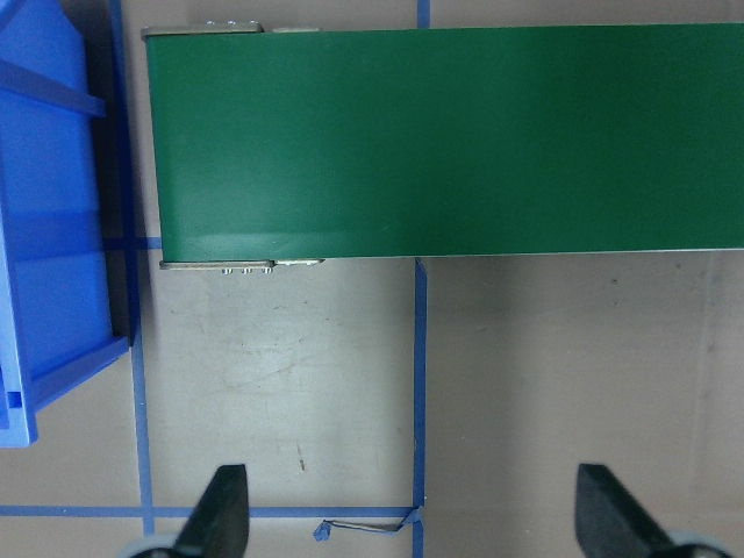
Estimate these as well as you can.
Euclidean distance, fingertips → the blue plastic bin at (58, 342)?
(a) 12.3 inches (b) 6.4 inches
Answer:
a
